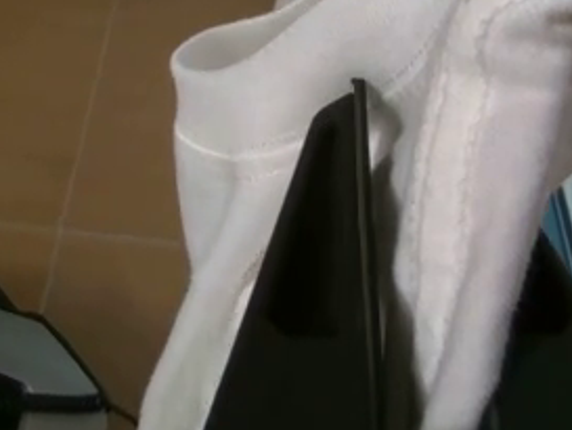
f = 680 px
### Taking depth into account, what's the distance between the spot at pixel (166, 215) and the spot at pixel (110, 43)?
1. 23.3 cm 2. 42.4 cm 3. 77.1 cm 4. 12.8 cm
2.

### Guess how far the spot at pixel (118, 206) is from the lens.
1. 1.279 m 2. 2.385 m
1.

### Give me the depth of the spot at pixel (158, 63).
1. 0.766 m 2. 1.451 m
2.

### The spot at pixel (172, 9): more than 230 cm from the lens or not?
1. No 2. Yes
1.

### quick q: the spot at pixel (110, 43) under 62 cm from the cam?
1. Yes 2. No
2.

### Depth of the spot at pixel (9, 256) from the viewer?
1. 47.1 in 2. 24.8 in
1.

